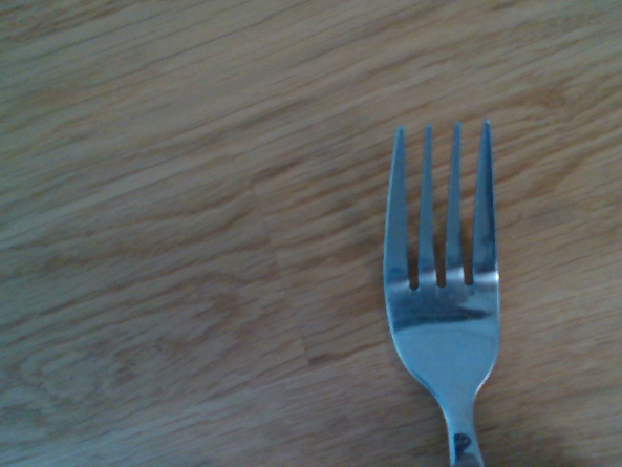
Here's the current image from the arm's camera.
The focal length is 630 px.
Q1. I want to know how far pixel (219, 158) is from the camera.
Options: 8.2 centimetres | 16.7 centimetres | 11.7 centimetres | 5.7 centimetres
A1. 16.7 centimetres

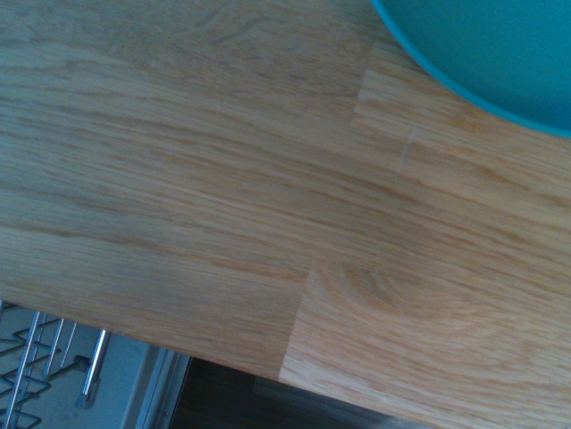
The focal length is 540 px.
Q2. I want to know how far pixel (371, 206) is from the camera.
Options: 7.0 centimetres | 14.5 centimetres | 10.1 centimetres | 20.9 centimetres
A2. 20.9 centimetres

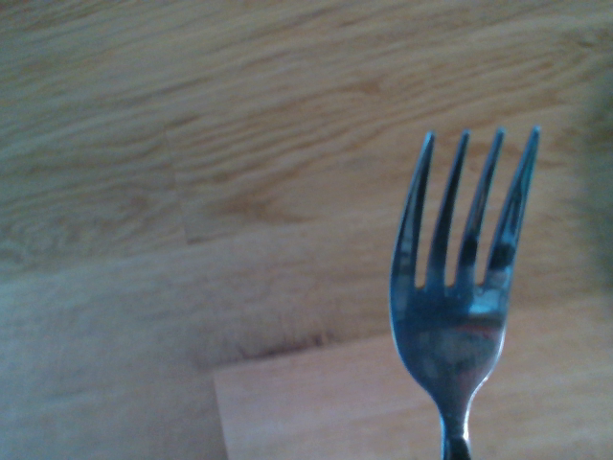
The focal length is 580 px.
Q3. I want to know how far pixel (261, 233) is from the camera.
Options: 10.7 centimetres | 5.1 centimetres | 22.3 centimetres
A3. 22.3 centimetres

